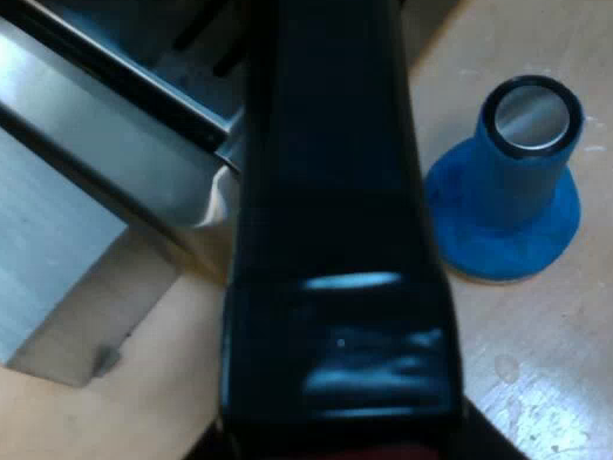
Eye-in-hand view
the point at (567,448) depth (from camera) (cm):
21.7
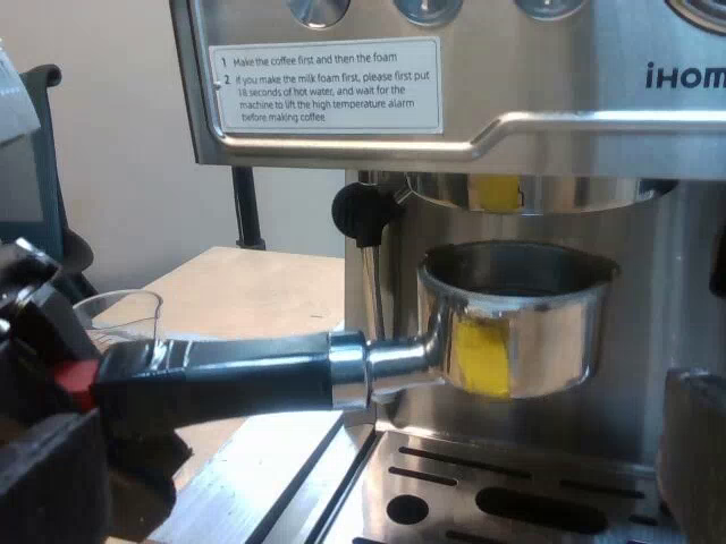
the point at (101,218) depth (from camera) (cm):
138.5
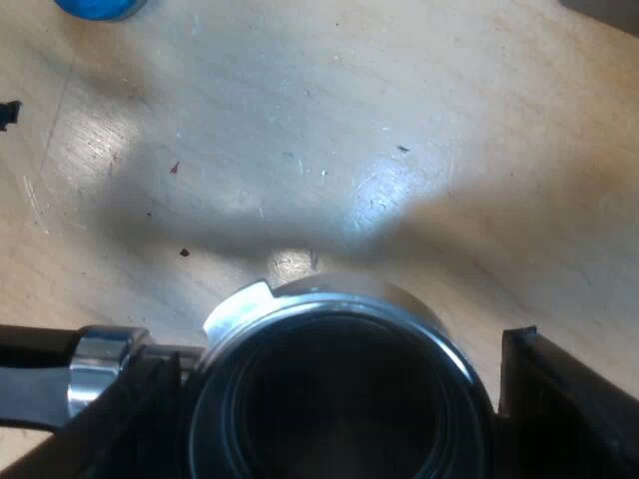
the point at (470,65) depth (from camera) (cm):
22.5
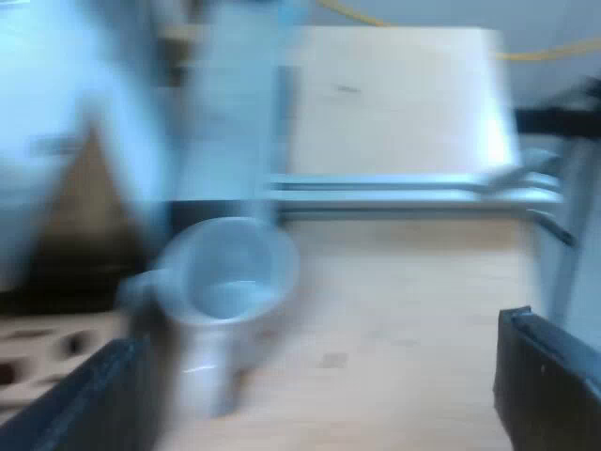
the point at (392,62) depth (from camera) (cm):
62.8
